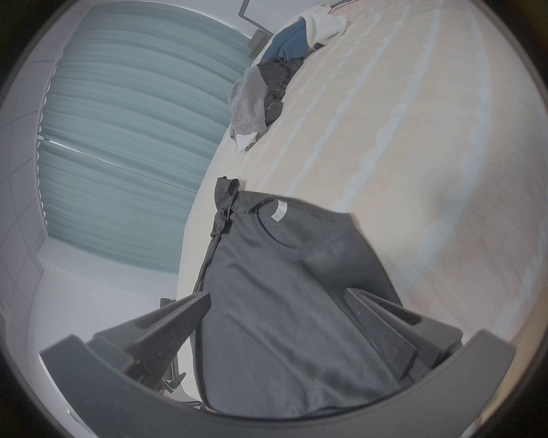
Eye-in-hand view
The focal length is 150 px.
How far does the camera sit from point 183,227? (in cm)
178.4 cm
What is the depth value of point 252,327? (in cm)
16.7 cm
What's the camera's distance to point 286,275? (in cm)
15.0 cm
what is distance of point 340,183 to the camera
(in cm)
13.2 cm
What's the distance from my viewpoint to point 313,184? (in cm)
16.0 cm
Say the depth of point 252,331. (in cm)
16.4 cm
